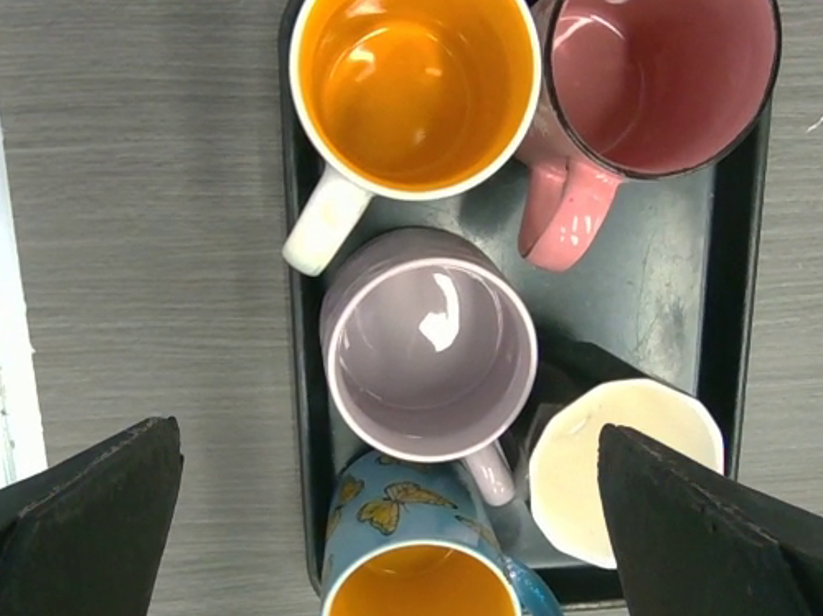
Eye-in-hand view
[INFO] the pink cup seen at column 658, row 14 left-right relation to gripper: right
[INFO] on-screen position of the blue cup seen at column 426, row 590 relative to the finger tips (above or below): below
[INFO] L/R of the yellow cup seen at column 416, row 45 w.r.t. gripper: right
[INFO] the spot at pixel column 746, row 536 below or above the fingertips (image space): below
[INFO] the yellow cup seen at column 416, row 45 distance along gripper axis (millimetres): 253
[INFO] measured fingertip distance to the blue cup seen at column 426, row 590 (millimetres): 246
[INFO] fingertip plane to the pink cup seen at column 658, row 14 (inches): 9.0
